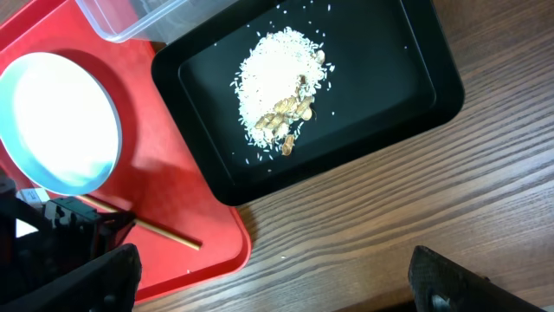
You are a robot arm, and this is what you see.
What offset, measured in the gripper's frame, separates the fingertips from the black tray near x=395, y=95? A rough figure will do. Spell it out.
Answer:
right: twelve centimetres, up: one centimetre and forward: twenty-two centimetres
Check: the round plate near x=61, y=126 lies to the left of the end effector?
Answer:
yep
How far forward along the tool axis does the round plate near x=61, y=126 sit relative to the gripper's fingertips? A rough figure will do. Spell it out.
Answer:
twenty-eight centimetres
